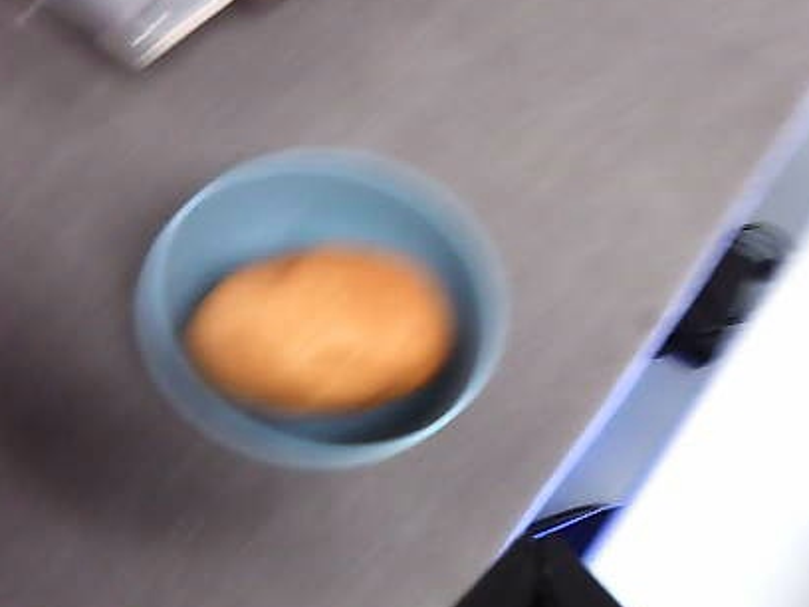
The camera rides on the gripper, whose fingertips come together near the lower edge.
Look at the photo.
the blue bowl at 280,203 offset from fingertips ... Left: 9.8 cm, then up: 1.6 cm, then forward: 23.9 cm.
